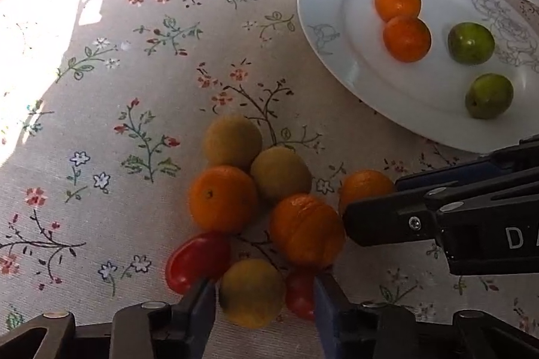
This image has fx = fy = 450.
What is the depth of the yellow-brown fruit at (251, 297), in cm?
17.4
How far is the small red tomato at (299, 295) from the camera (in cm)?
18.0
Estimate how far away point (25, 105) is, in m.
0.22
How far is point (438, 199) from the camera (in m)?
0.14
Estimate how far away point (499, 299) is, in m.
0.19
